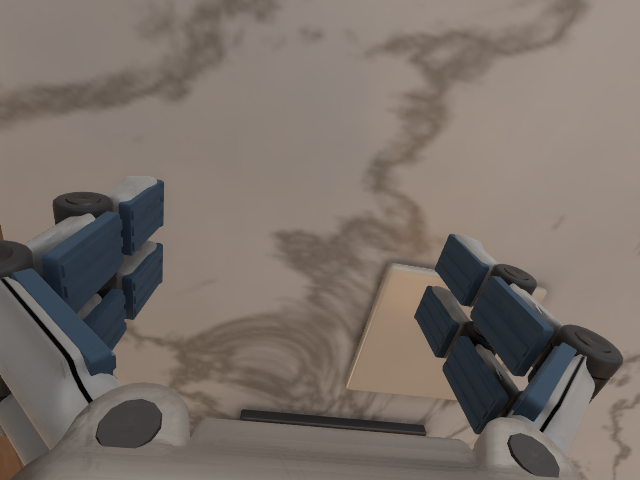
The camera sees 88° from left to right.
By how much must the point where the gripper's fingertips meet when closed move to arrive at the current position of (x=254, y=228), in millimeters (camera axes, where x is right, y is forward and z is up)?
(-37, 75, 15)

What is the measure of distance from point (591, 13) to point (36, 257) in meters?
0.266

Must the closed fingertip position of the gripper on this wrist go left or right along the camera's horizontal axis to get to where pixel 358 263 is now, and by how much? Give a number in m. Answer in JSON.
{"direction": "right", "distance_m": 0.035}

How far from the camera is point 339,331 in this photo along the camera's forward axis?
0.270 metres

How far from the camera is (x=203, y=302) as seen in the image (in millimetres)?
249

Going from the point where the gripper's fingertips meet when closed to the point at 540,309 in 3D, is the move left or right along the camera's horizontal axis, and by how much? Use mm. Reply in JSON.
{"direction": "right", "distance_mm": 75}

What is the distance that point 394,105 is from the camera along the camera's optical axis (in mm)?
193

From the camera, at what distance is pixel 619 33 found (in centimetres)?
18.3

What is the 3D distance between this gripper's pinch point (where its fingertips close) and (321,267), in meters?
0.093

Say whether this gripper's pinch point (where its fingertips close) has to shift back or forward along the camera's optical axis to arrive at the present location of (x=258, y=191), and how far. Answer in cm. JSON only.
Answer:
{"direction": "forward", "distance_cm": 6.3}

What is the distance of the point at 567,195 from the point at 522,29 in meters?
0.112

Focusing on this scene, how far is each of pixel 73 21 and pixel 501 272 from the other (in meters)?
0.228

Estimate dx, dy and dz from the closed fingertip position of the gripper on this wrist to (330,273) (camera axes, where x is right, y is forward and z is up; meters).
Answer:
(0.014, 0.095, -0.017)

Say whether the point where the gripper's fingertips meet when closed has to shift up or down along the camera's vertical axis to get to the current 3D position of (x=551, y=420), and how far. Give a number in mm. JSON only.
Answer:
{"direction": "down", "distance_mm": 29}

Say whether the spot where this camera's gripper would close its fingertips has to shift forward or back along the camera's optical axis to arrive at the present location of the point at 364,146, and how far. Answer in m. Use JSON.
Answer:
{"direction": "forward", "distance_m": 0.055}

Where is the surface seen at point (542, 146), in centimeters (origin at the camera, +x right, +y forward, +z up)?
(14.0, 21.0, 5.9)

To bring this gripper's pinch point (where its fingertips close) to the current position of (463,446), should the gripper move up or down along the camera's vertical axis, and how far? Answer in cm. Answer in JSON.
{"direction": "down", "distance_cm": 2.8}

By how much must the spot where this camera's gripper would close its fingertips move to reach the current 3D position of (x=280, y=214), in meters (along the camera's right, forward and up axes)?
(-0.019, 0.072, 0.024)

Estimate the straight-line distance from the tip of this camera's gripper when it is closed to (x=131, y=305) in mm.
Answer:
70

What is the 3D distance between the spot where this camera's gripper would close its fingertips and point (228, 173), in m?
0.090
